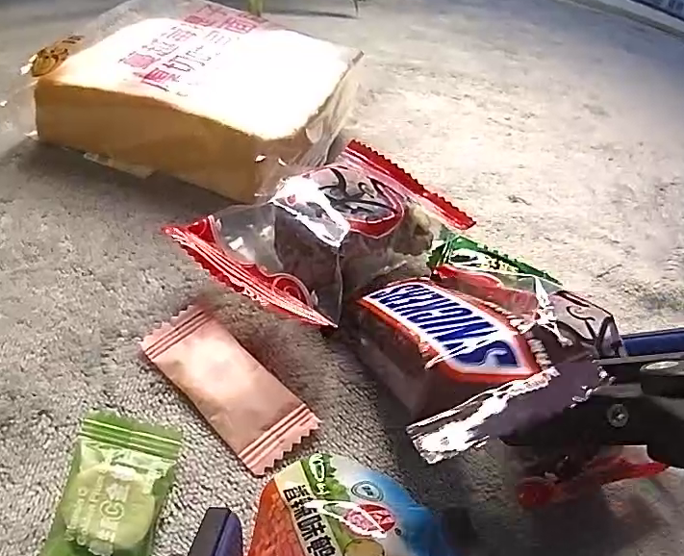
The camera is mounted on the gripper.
- Identify whichever of the spot @ [338, 550] and the grey carpet @ [540, 60] lies farther from the camera.
- the grey carpet
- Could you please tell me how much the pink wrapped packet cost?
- Sorry, the photo can't show its price.
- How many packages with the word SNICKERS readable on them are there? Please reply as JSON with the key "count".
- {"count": 1}
- between the spot at [570, 88] and the spot at [488, 226] which is further from camera
- the spot at [570, 88]
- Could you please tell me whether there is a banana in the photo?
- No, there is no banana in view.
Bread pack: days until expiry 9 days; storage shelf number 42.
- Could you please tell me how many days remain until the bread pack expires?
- 9 days
